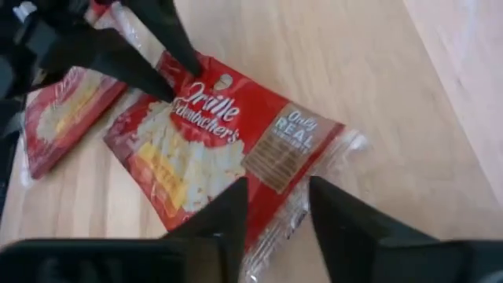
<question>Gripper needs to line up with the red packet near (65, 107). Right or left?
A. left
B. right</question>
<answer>A. left</answer>
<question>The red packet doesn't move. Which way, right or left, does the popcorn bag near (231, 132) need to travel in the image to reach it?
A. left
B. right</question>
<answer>A. left</answer>
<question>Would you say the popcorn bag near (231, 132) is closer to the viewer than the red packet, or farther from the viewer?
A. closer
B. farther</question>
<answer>A. closer</answer>
